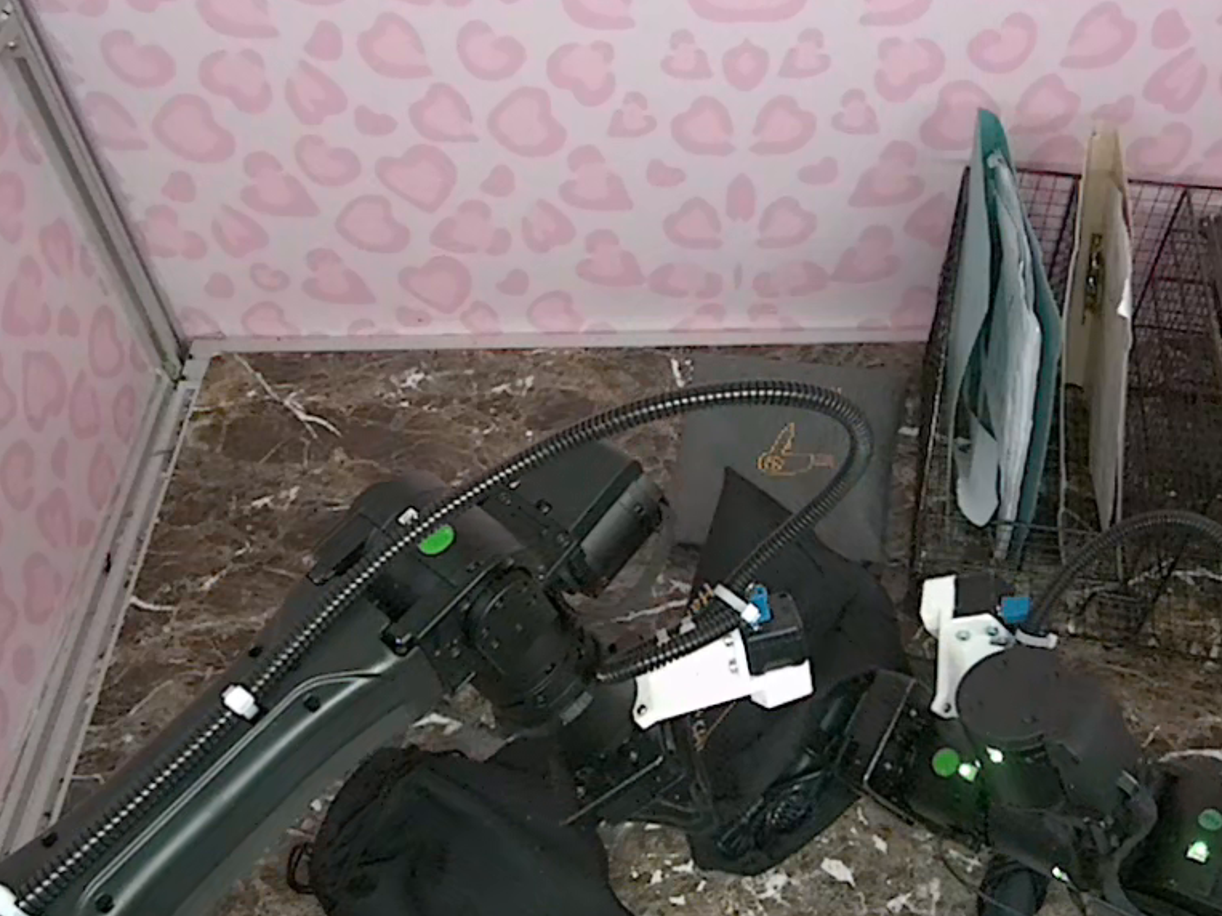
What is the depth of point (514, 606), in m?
0.49
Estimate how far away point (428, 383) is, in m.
1.21
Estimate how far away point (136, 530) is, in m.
1.12
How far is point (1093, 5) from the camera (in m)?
1.00
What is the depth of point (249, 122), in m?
1.07
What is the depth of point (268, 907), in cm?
87.7
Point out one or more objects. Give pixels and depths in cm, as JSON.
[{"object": "green file folder", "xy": [1009, 428], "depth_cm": 91.9}]
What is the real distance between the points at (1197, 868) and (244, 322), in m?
1.05
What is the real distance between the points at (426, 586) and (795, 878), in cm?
52.3
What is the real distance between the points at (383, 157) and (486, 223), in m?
0.11
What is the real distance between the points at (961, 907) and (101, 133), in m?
0.97
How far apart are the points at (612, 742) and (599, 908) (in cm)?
28.9
